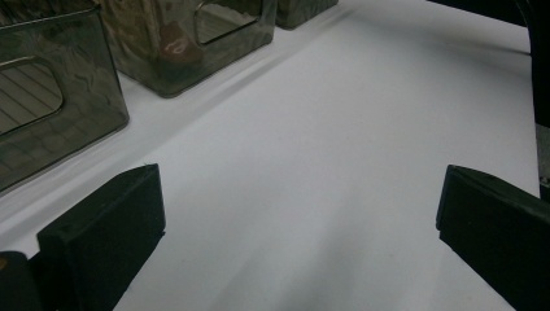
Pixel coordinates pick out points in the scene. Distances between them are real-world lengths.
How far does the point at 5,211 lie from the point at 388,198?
213mm

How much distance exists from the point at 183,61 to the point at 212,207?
0.117m

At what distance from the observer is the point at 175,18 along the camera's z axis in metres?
0.185

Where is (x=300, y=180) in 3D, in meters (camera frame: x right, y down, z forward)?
(0.016, 0.016, 0.181)

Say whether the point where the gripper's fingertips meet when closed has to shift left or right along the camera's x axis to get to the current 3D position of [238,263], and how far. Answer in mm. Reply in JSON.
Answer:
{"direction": "left", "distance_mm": 28}

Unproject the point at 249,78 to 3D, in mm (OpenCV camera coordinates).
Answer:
(-23, -70, 254)

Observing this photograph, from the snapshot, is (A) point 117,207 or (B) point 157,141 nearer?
(A) point 117,207

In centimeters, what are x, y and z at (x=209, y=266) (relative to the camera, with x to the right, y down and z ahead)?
(-3.2, 5.4, 13.7)

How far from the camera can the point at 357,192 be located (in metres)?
0.180

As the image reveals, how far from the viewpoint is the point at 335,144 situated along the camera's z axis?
0.208 meters

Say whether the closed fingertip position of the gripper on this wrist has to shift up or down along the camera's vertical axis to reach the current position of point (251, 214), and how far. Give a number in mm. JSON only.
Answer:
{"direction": "down", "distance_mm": 26}

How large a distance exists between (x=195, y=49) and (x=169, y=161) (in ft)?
0.300

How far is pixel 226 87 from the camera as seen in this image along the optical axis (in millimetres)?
240

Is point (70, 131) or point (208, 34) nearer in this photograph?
point (70, 131)

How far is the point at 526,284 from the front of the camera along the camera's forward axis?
6.2cm

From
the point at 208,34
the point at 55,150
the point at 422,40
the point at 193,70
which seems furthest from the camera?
the point at 422,40

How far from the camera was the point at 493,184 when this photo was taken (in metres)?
0.071

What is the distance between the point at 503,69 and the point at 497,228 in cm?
36.3

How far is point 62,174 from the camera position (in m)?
0.162

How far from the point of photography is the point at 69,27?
0.444ft

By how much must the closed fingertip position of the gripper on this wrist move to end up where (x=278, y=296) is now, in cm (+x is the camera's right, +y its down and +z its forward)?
(-0.8, 5.9, 1.8)

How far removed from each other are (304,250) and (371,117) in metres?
0.137

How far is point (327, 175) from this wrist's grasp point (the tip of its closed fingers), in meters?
0.077

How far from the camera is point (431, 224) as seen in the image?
0.557 ft

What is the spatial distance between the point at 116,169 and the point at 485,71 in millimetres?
385

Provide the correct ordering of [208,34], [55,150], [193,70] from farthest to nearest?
[208,34], [193,70], [55,150]
